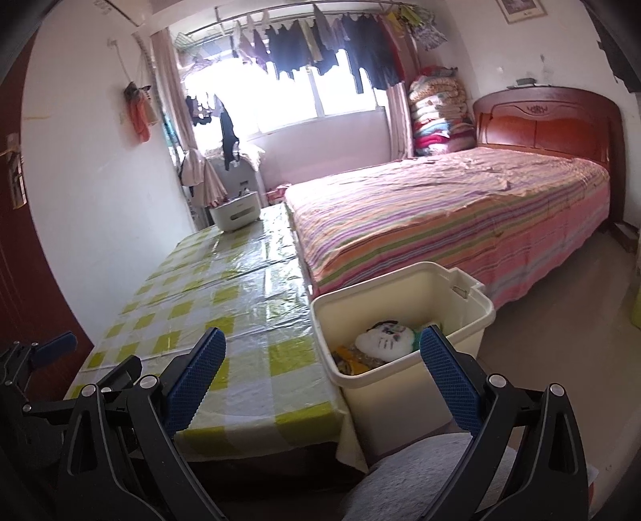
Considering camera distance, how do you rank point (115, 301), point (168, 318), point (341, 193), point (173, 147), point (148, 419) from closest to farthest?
point (148, 419) < point (168, 318) < point (115, 301) < point (341, 193) < point (173, 147)

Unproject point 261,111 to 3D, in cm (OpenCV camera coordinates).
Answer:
(-70.6, -178.4, 245.1)

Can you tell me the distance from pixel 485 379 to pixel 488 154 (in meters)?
2.025

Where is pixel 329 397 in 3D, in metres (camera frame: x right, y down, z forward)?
(0.007, 0.124, 0.204)

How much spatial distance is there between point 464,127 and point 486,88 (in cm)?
55.3

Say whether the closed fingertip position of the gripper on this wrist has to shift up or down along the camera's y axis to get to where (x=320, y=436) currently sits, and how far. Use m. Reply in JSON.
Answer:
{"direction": "down", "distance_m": 0.129}

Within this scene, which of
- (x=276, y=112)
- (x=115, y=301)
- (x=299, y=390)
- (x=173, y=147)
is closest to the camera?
(x=299, y=390)

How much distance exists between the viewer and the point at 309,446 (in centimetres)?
20.2

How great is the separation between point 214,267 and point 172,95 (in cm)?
183.6

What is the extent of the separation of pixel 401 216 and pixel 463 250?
0.184 metres

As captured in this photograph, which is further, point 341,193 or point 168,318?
point 341,193

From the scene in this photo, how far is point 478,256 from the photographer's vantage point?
0.556 meters

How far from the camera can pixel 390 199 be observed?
742 mm

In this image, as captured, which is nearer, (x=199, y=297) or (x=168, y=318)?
(x=168, y=318)

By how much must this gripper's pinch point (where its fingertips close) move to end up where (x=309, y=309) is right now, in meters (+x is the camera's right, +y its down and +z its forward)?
(-0.018, 0.029, 0.216)

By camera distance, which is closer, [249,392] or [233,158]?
[249,392]

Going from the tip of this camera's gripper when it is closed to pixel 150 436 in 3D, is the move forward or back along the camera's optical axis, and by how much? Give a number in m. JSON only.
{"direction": "back", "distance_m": 0.090}

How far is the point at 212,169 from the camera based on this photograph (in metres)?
1.829

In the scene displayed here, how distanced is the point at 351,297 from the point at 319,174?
108.45 inches

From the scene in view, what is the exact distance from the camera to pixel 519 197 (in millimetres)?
563

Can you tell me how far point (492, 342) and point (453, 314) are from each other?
1.806 ft

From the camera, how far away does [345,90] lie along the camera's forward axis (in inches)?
98.95

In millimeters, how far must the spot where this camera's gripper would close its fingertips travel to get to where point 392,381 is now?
142

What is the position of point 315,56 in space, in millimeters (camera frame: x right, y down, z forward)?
(-60, -1977, 1741)

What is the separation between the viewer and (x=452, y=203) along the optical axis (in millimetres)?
592

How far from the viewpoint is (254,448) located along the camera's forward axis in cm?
18.8

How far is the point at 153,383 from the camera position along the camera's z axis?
0.197 ft
